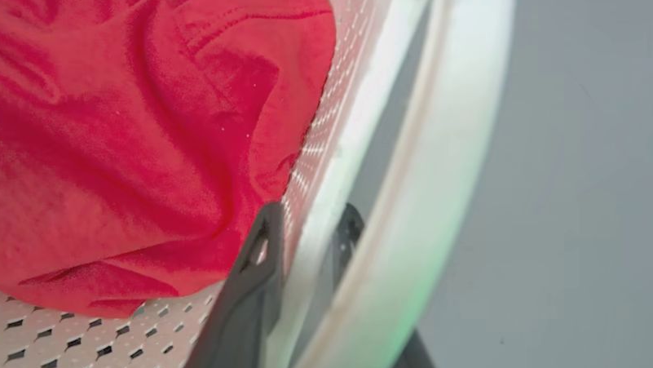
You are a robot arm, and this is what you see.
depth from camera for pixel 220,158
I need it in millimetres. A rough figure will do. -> 186
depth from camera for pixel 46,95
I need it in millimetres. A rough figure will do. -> 161
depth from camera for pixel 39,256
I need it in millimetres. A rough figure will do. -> 159
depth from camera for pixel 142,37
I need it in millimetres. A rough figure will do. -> 172
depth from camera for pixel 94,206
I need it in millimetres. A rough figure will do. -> 166
